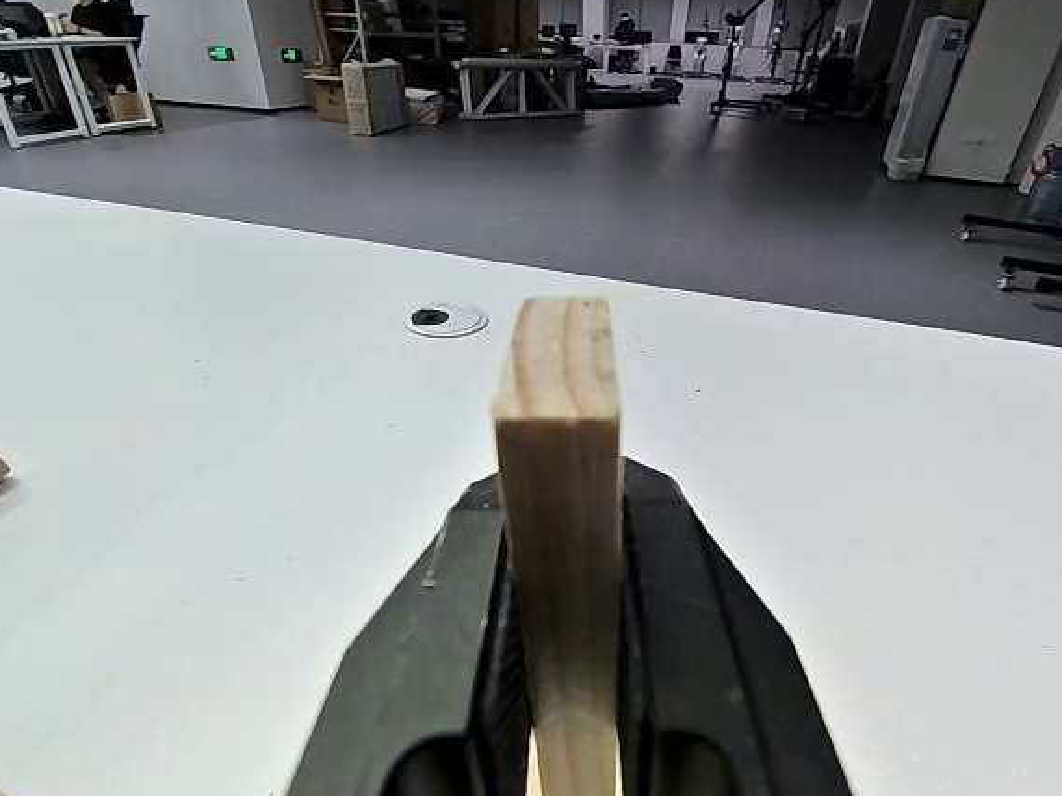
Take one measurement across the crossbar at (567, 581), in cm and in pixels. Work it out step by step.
True size ≈ 1.2 cm
Endpoints: (514, 584), (622, 578)
Size in pixels = √((622 - 514)² + (584 - 578)²) = 108 px
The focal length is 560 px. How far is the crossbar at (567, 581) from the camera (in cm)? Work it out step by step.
Distance from the camera = focal length · true size / size in pixels = 560 · 1.2 / 108 = 6.2 cm
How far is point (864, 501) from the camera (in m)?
0.24
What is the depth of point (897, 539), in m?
0.23
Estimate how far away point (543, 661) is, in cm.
7.0
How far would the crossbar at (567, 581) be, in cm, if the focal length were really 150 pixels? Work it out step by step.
Distance from the camera = focal length · true size / size in pixels = 150 · 1.2 / 108 = 1.7 cm
